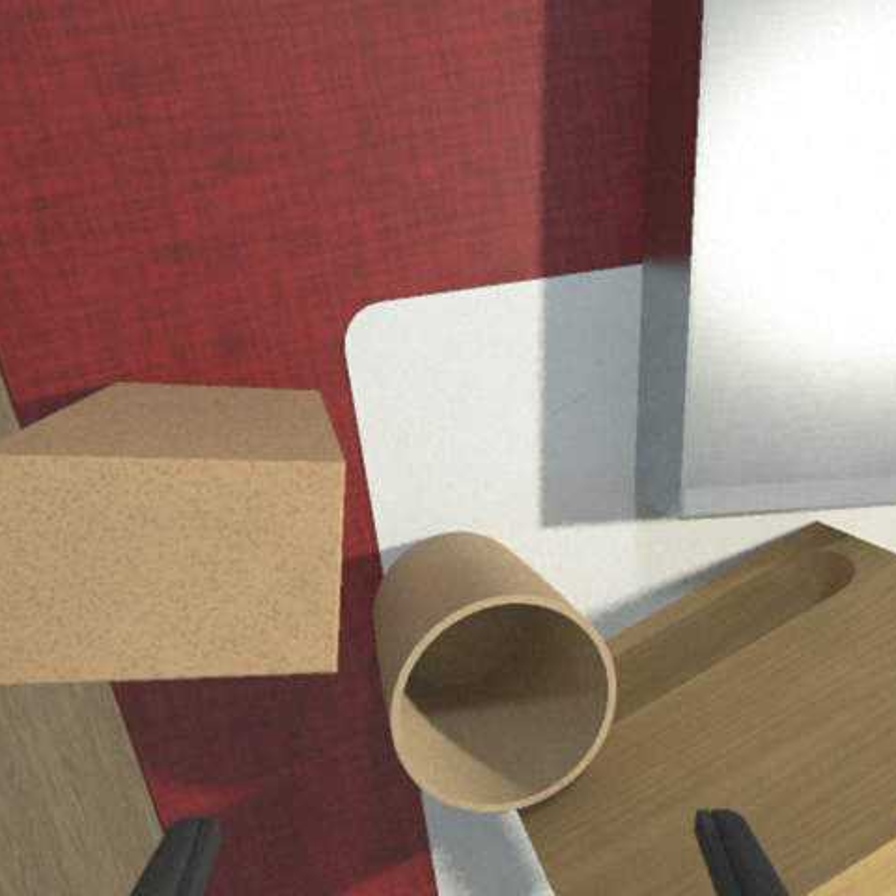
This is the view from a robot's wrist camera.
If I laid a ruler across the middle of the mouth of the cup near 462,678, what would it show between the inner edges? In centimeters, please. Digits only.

7.1

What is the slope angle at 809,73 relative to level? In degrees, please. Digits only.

0

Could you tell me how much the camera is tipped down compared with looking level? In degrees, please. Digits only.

74

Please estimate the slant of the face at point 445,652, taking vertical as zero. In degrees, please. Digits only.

90

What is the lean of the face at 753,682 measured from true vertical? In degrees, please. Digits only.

0

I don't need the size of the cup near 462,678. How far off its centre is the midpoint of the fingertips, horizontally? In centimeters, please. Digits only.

6.1

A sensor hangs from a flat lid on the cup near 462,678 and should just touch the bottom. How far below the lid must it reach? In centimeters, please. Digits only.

7.8

